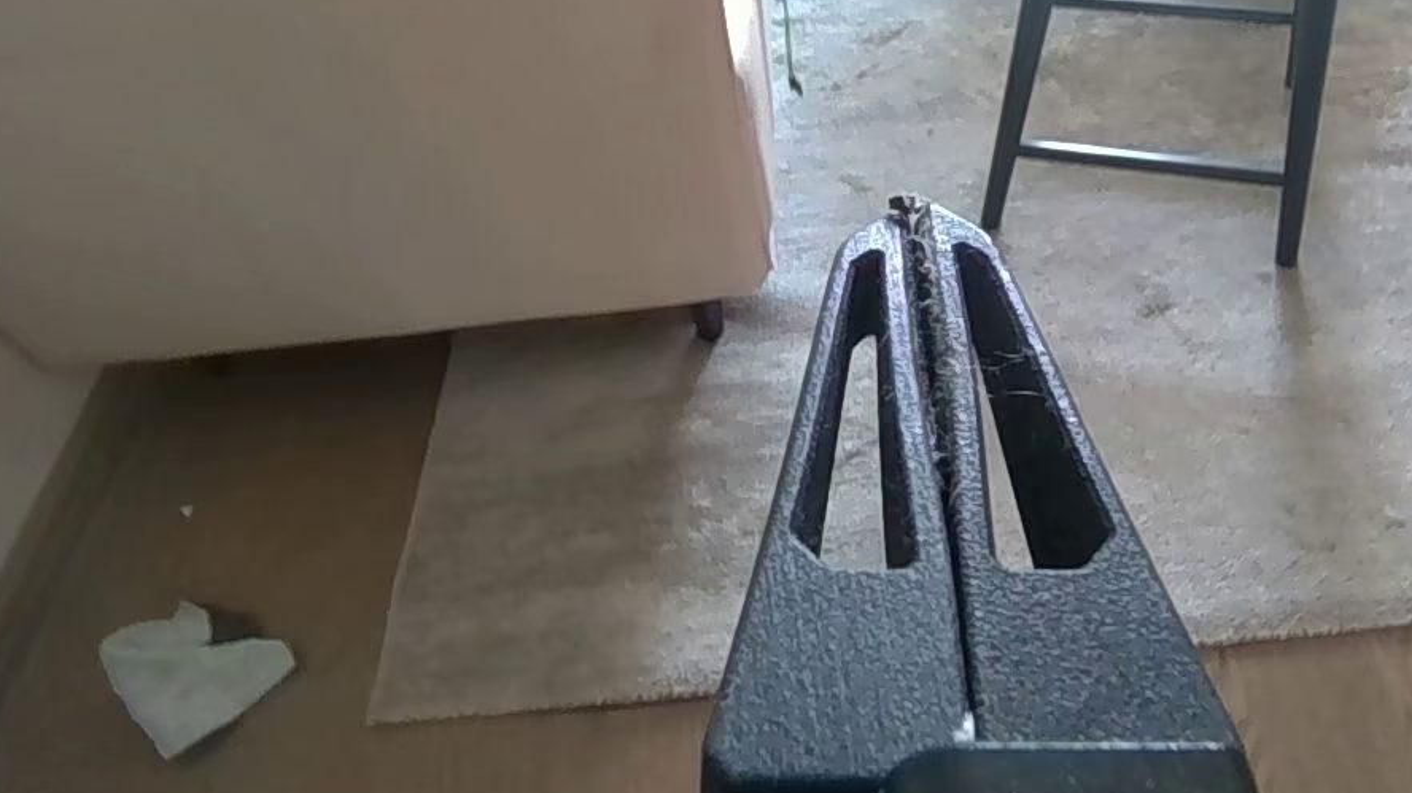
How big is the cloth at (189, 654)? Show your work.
Actual size ≈ 12.9 cm
Opposite edges: (160, 617), (239, 717)
Size in pixels = √((239 - 160)² + (717 - 617)²) = 127 px
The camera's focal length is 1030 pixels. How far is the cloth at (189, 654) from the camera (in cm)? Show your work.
Depth = focal length · actual size / size in pixels = 1030 · 12.9 / 127 = 104.6 cm
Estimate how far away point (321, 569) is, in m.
1.127
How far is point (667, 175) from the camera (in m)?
0.995
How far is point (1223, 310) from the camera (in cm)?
122.7
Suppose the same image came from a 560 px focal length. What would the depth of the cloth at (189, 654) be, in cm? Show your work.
Depth = focal length · actual size / size in pixels = 560 · 12.9 / 127 = 56.9 cm
